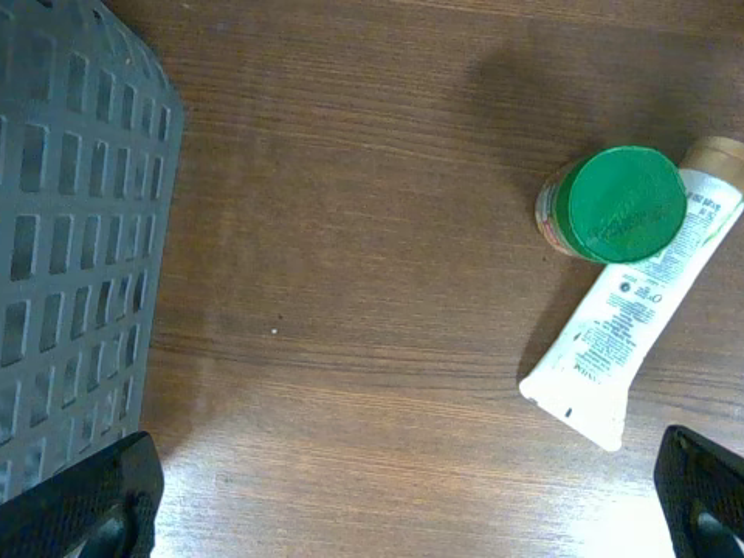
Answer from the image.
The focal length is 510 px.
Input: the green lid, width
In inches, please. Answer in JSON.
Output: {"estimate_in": 2.7}
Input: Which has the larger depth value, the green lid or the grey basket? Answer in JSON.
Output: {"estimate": "green lid"}
